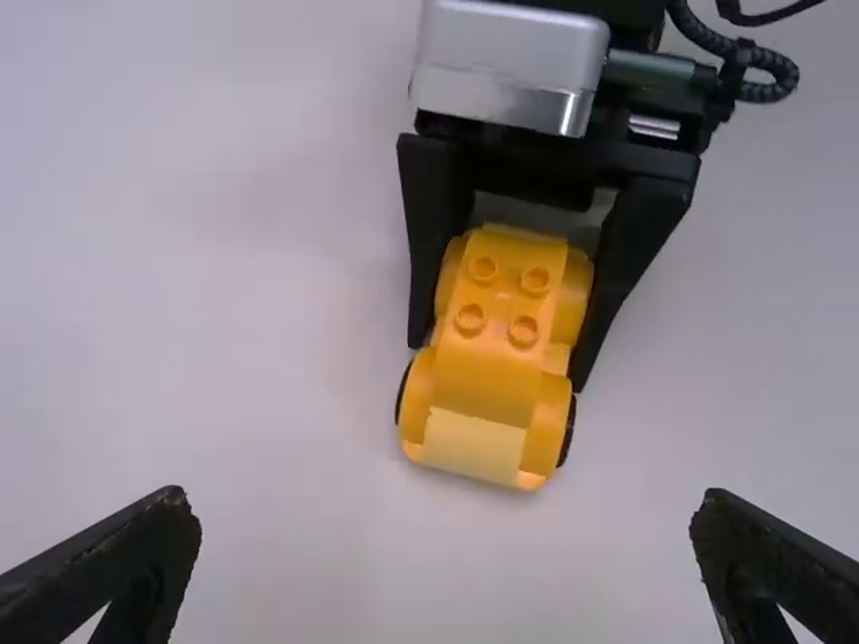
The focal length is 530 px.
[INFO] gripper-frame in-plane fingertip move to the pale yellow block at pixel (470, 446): right by 0.4 inches / down by 1.6 inches
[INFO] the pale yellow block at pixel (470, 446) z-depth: 6.9 inches
